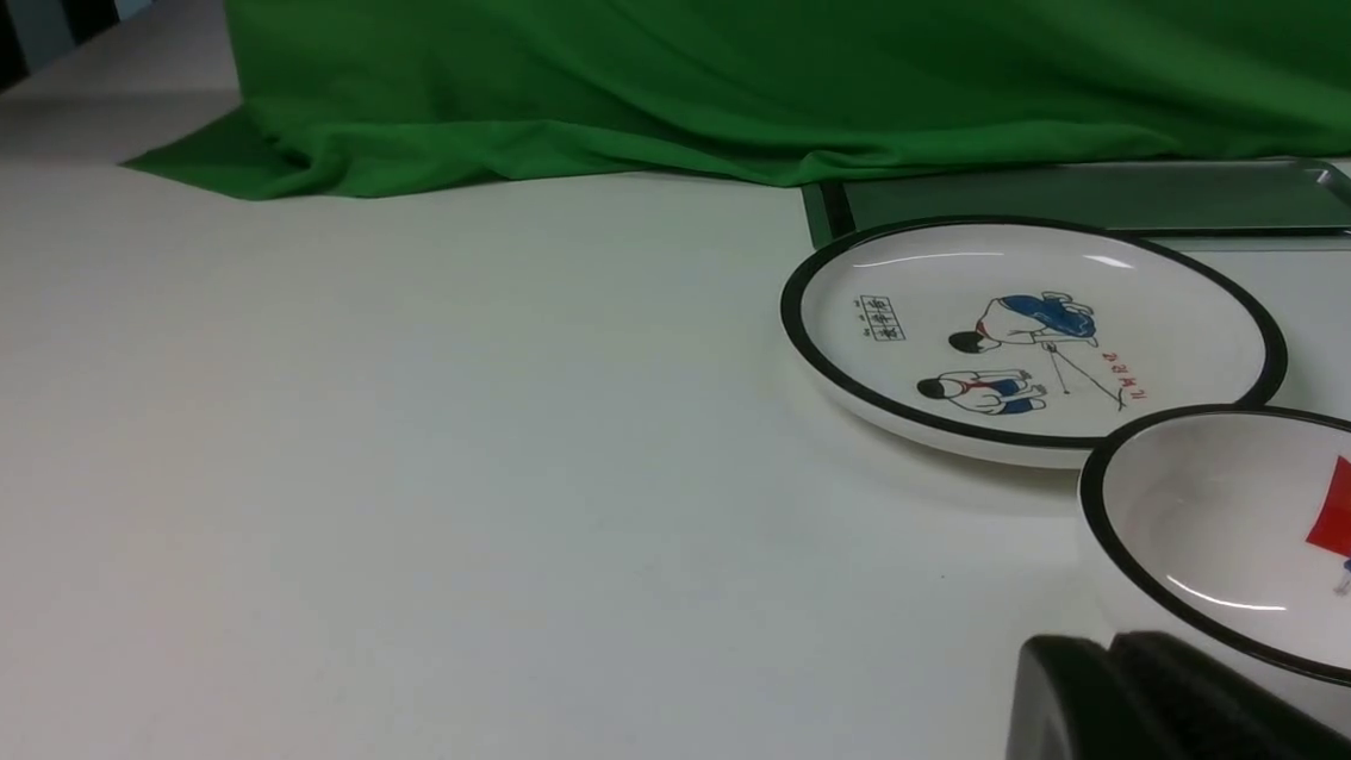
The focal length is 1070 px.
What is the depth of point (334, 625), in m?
0.333
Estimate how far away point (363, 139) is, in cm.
60.3
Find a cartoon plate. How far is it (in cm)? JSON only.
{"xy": [1000, 331], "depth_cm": 46.1}
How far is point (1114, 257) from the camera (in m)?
0.489
